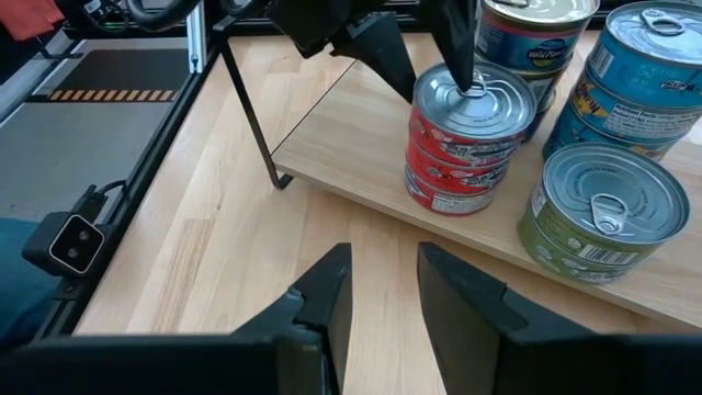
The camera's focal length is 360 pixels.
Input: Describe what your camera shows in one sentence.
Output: Several tin cans with red, blue and green labels stand on a low wooden shelf above a wooden surface, with dark gripper jaws in the foreground and another black gripper reaching down to the red-labelled can.
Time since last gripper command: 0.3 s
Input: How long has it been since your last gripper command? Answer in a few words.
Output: 0.3 s
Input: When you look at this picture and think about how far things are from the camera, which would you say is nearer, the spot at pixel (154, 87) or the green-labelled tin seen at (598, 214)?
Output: the green-labelled tin seen at (598, 214)
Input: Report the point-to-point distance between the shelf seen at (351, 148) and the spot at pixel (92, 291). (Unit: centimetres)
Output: 28.4 cm
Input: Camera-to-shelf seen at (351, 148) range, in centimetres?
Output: 36.0 cm
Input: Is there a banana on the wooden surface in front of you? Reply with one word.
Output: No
